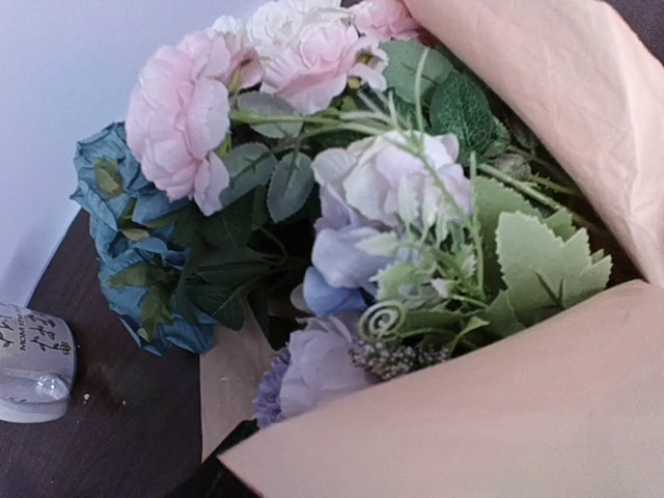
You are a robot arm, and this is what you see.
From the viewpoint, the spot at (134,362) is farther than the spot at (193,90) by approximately 0.12 metres.
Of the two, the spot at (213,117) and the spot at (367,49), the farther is the spot at (367,49).
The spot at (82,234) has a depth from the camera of 0.30 metres.
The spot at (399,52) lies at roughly 0.15 metres from the camera.
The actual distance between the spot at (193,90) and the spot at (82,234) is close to 0.29 metres.
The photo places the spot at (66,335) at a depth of 0.24 metres.
